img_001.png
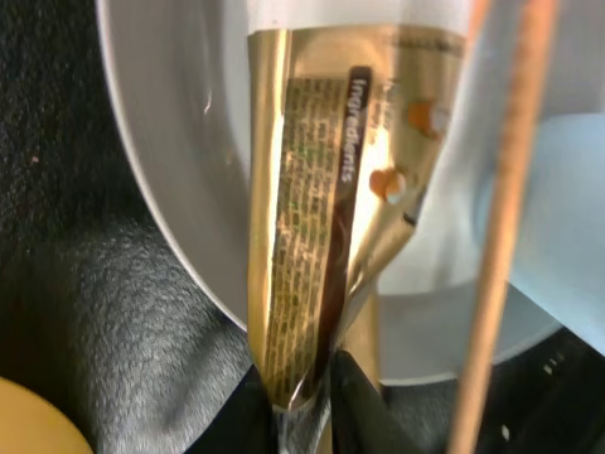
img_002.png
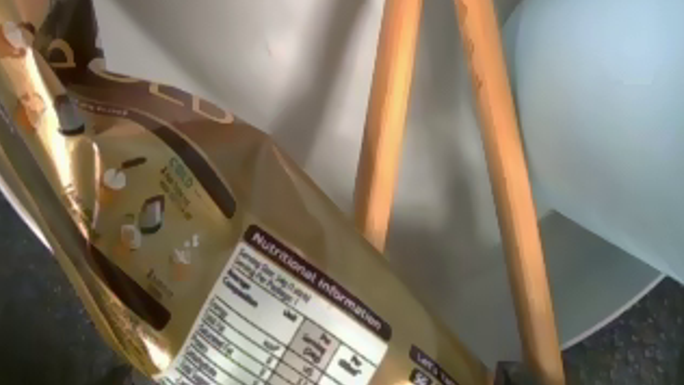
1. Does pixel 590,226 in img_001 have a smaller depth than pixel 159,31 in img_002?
Yes.
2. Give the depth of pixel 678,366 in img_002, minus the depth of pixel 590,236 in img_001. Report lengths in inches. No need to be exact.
4 in.
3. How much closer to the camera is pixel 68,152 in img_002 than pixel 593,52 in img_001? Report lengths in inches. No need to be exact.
2 in.
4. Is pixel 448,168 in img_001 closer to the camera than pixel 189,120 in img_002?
No.
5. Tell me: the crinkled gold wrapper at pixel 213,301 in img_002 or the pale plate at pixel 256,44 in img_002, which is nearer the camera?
The crinkled gold wrapper.
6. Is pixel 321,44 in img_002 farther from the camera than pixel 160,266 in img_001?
Yes.
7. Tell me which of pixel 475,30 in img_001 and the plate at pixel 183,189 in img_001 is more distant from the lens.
Pixel 475,30 in img_001.
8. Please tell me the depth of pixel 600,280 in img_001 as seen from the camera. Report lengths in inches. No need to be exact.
Approx. 4 in.
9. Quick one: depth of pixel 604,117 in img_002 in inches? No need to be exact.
Approx. 5 in.
